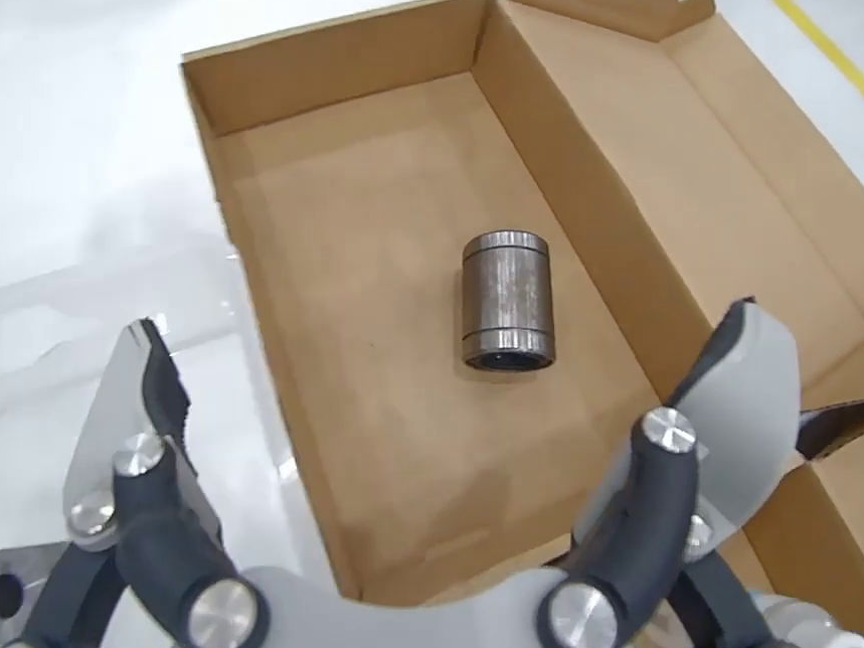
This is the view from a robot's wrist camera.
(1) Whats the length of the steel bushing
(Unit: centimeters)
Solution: I'd say 8.1cm.
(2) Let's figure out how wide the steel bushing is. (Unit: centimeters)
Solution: About 5.0cm across.
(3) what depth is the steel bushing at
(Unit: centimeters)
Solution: 25.3cm from the camera.
